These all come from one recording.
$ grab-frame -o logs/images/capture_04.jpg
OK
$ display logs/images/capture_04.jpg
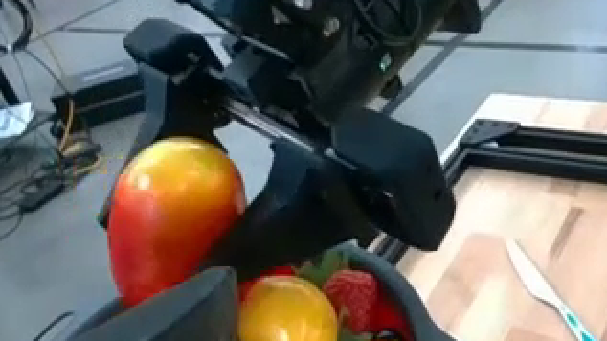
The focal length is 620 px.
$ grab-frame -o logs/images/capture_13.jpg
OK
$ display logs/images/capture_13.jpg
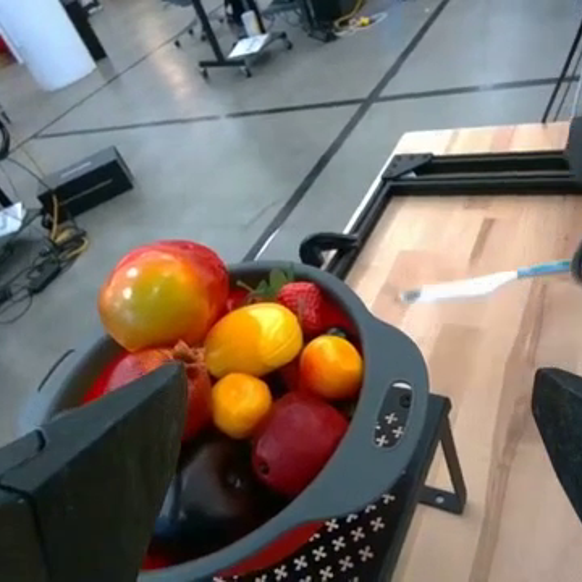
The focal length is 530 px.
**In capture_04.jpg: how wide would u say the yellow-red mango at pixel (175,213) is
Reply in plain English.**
Side to side, the width of the yellow-red mango at pixel (175,213) is about 47 mm.

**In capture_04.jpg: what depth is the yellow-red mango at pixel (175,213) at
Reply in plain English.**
The z-distance from the camera to the yellow-red mango at pixel (175,213) is 243 mm.

